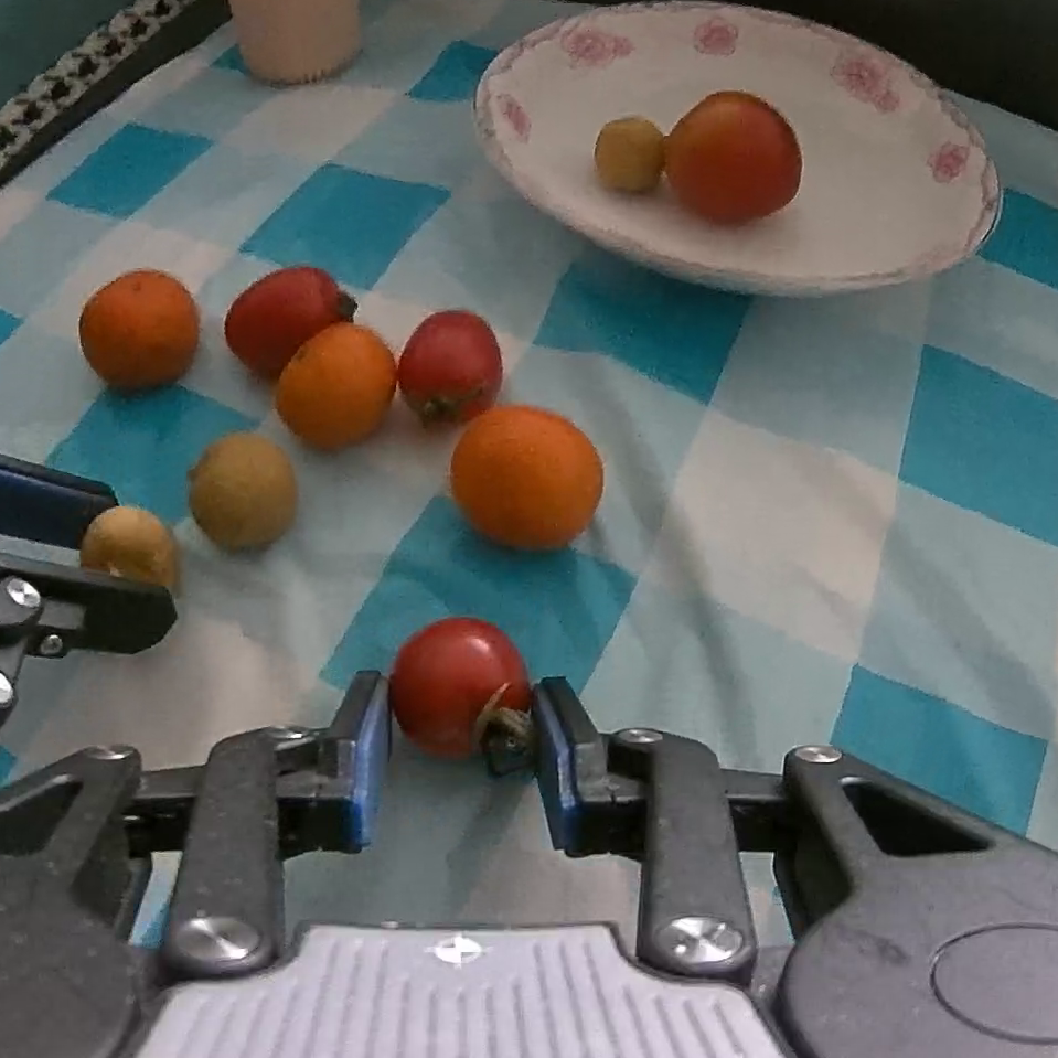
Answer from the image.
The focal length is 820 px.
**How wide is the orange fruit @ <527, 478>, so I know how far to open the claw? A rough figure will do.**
Roughly 0.03 m

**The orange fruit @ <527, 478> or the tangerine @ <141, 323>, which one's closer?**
The orange fruit

